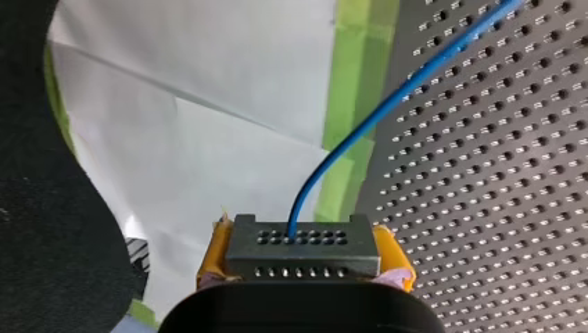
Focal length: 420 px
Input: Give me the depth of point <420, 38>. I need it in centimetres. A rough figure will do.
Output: approximately 34 cm
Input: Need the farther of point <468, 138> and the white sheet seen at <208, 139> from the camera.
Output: the white sheet seen at <208, 139>
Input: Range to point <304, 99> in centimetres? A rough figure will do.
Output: approximately 41 cm
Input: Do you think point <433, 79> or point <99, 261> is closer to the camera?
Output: point <433, 79>
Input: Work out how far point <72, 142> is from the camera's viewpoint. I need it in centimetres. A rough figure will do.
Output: approximately 60 cm
